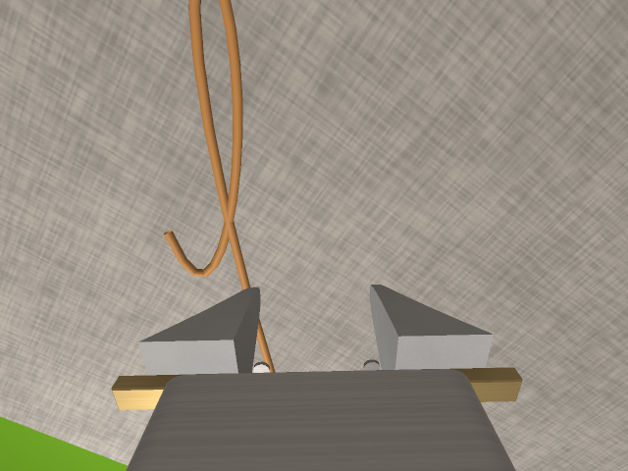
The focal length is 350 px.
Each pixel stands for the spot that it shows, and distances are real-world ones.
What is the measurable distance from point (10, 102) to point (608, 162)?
1.063 feet

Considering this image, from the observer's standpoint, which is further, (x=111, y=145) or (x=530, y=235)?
(x=530, y=235)

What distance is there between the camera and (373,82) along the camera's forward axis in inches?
7.03

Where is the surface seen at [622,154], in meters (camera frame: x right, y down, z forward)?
(0.171, -0.045, 0.193)

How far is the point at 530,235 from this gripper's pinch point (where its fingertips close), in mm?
142

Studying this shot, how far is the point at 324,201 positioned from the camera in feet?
0.670

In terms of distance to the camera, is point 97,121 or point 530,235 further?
point 530,235

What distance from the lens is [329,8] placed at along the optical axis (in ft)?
0.543

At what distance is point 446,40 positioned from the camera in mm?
171

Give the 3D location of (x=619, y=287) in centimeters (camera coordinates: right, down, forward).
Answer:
(19.9, 3.4, 22.8)

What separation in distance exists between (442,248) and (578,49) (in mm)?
121

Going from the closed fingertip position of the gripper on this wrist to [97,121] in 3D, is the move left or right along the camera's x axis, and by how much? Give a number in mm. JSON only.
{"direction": "left", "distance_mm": 116}

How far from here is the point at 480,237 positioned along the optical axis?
214mm

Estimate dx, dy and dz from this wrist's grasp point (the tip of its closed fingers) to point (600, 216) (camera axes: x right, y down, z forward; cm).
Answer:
(17.0, -3.8, 4.3)

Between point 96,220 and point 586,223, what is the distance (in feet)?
0.962

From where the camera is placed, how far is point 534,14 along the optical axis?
0.546ft

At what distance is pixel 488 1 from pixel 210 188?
0.551 feet

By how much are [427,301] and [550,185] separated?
0.100m

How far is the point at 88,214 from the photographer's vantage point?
0.207 metres

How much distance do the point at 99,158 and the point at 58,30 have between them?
6.2 centimetres

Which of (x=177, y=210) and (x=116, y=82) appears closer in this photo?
(x=116, y=82)

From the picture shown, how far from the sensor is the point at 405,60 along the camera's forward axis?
174mm

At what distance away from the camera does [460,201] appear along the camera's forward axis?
20.4 centimetres

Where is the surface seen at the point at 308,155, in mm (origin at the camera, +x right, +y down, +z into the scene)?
(-3, -44, 193)
